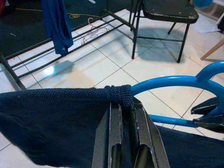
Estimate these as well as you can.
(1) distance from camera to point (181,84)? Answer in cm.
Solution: 9.3 centimetres
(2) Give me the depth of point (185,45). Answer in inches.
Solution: 53.2 inches
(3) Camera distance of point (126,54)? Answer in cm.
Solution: 116.8 centimetres
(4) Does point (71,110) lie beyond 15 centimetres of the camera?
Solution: no
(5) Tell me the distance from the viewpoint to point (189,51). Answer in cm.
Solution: 130.9 centimetres
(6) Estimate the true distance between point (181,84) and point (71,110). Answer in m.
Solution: 0.083 metres
